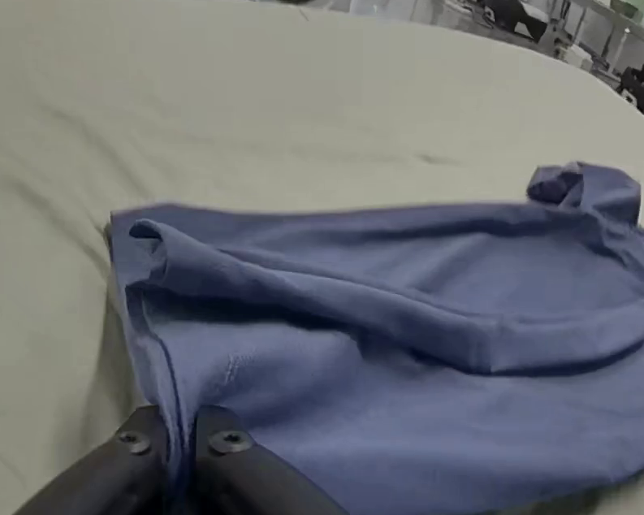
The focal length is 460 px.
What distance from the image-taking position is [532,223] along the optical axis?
41.0 cm

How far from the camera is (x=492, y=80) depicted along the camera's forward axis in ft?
2.72

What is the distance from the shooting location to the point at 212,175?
39.5cm

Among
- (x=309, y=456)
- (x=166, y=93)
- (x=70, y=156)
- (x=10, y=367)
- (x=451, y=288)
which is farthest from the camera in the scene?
(x=166, y=93)

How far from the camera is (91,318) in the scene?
0.26 m

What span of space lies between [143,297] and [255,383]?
0.07m

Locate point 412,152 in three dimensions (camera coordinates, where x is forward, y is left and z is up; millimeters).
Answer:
(524, -108, 117)

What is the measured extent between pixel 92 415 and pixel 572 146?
0.78 m

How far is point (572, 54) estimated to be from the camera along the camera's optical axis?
4.16m

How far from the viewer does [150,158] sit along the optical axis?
385mm

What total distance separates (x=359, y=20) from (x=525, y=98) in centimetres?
38.5

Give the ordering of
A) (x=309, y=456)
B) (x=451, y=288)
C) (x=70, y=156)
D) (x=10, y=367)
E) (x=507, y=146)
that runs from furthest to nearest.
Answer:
(x=507, y=146) → (x=70, y=156) → (x=451, y=288) → (x=10, y=367) → (x=309, y=456)

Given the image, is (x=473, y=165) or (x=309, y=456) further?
(x=473, y=165)

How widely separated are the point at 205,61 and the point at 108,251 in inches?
14.70

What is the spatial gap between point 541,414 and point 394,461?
0.09 m

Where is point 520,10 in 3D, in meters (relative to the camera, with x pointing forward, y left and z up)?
(4.236, -2.265, 2.454)

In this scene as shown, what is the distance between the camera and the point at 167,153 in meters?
0.40

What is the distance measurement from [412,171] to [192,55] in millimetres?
334

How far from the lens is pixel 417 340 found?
0.22 m

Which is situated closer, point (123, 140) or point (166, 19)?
point (123, 140)

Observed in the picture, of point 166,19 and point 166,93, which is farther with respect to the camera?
point 166,19

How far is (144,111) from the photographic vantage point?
0.44 m

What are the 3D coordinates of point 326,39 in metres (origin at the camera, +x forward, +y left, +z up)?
(0.757, -0.023, 0.378)
